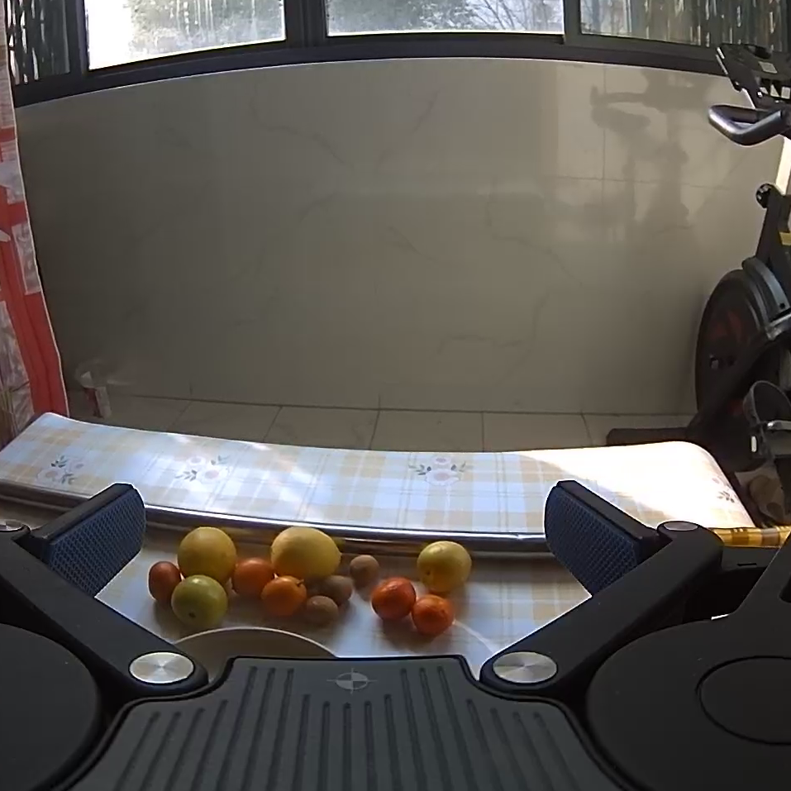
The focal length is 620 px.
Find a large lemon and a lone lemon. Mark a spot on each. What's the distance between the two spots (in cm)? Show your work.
Large lemon: pixel (305, 551), depth ≈ 52.0 cm
Lone lemon: pixel (444, 565), depth ≈ 50.6 cm
Gap in the image plane ≈ 12.1 cm
Depth gap = 52.0 - 50.6 = 1.4 cm
Total distance = √(gap in the image plane² + depth gap²) = √(12.1² + 1.4²) = 12.2 cm
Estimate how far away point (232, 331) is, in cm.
180.8
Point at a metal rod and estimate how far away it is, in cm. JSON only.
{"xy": [241, 522], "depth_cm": 58.8}
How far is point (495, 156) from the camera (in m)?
1.487
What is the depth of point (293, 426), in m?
1.805
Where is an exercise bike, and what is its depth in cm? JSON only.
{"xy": [754, 328], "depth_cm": 111.5}
